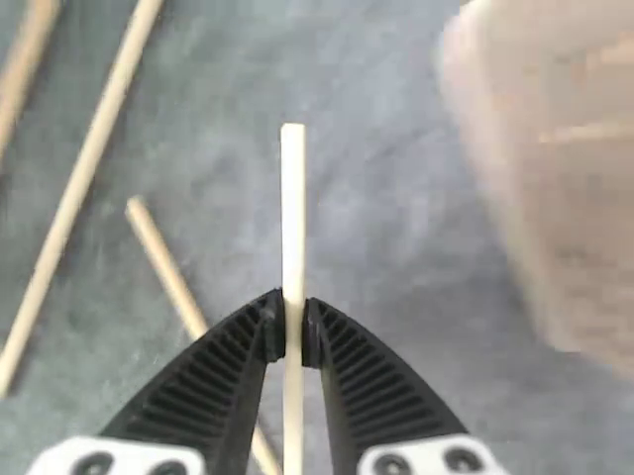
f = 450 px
- Euclidean point <267, 181>–point <206, 93> (centimetres): 4.1
- viewer distance to point <402, 191> (centimetres): 18.6
- point <206, 93> depth value (centimetres): 17.5
- lens-to-point <267, 181> distance (centimetres): 18.2
- viewer distance to point <121, 105> (centimetres): 17.4
- lens-to-point <111, 101> distance (centimetres): 17.2
